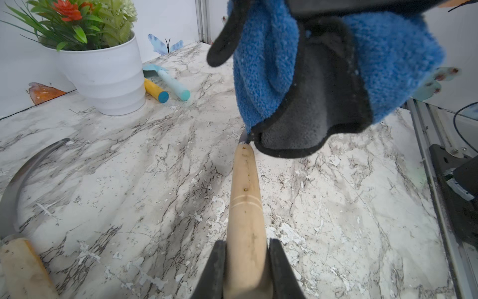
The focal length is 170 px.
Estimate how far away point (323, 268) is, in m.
0.20
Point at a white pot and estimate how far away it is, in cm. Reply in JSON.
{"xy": [105, 75], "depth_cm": 26.1}
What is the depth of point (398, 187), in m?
0.28
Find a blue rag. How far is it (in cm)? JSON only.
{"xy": [399, 52], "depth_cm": 8.4}
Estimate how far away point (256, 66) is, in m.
0.11
